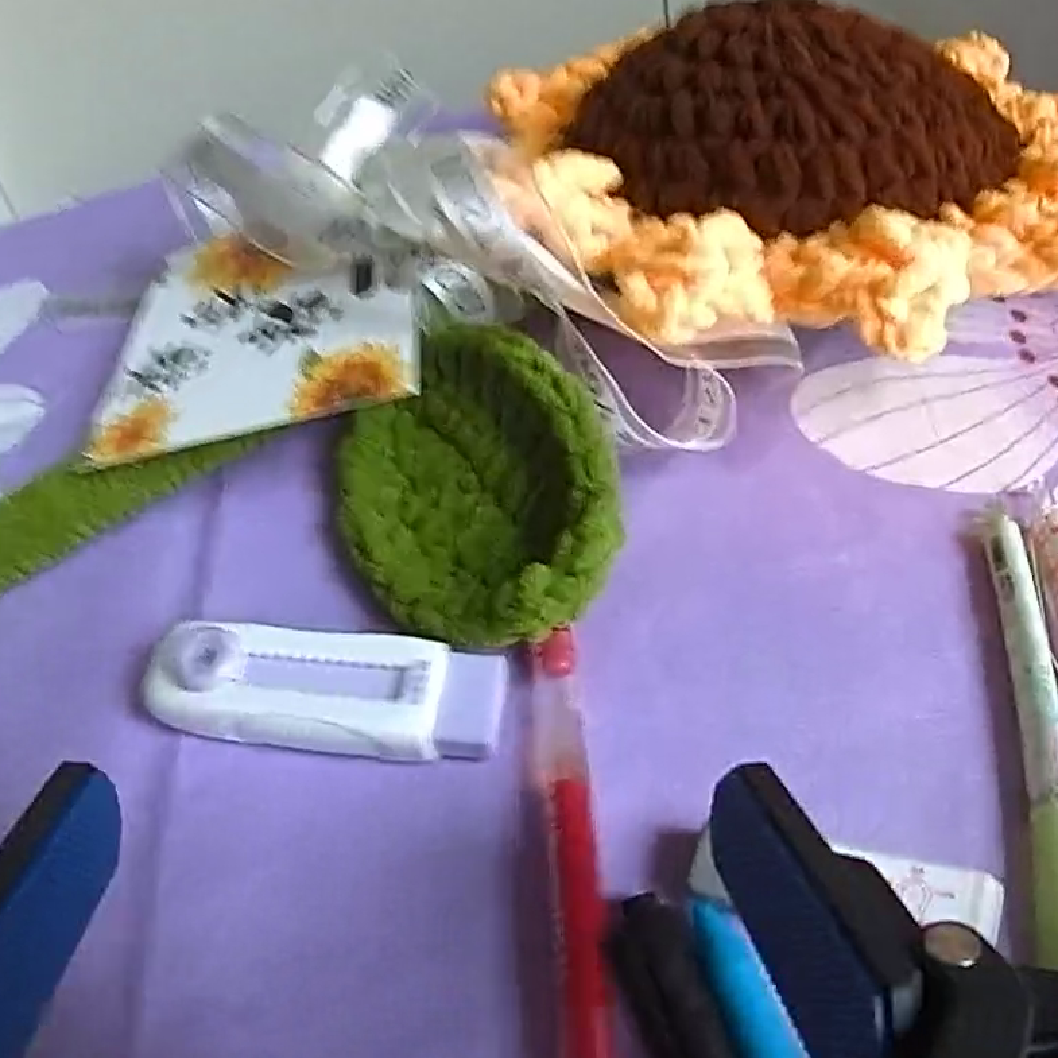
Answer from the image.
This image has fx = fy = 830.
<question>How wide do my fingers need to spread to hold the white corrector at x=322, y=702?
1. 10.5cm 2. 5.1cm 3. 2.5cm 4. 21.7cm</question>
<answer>3</answer>
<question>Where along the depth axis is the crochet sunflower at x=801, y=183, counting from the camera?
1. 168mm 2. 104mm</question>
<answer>1</answer>
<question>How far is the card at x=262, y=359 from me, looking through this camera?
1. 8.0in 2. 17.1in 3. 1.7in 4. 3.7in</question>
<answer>1</answer>
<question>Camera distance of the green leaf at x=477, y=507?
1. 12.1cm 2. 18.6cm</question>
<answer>2</answer>
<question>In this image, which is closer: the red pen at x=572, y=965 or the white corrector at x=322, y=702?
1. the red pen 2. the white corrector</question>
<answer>1</answer>
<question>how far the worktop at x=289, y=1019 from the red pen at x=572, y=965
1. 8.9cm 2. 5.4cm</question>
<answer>2</answer>
